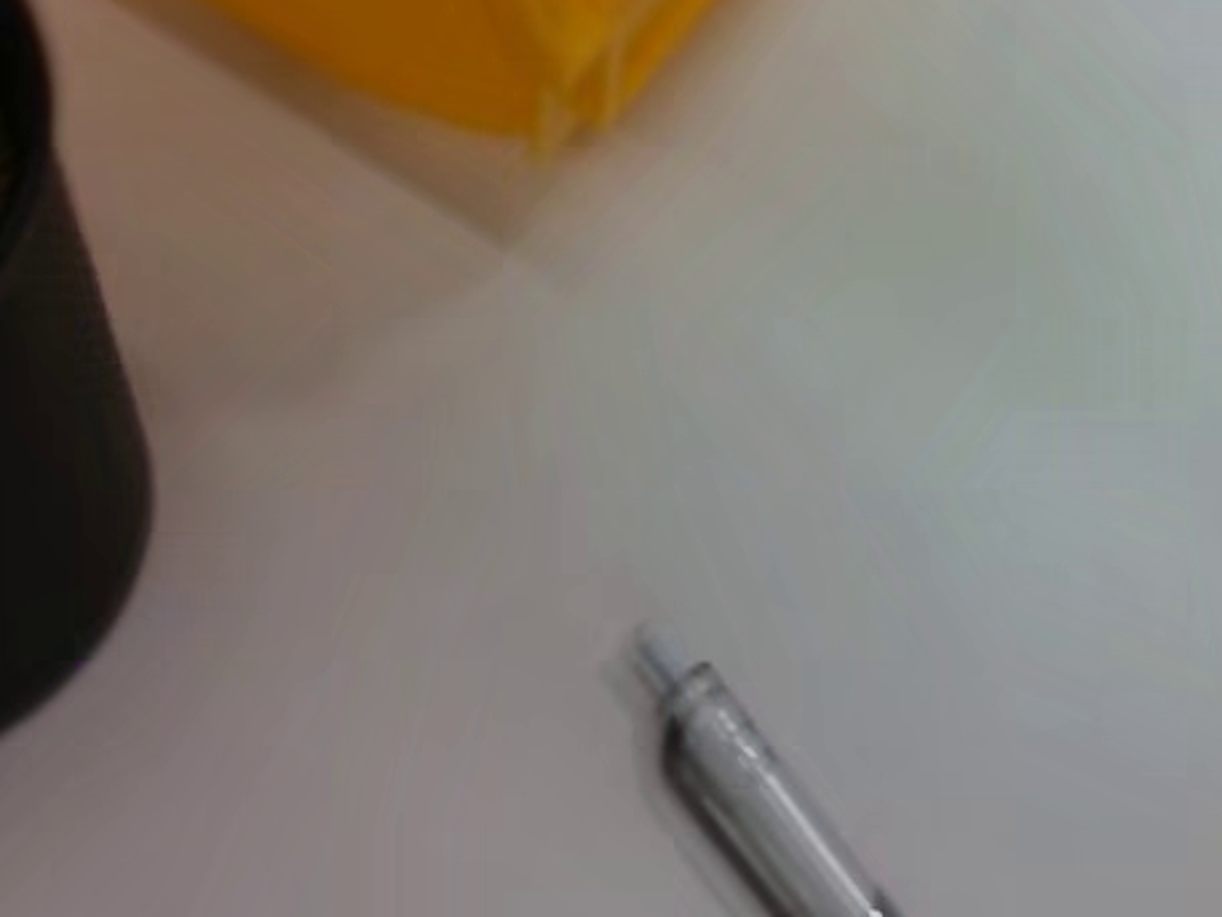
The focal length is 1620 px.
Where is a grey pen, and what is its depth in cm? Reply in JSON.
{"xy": [723, 768], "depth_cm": 25.7}
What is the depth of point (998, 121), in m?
0.336
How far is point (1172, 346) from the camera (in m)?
0.317
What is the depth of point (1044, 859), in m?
0.262
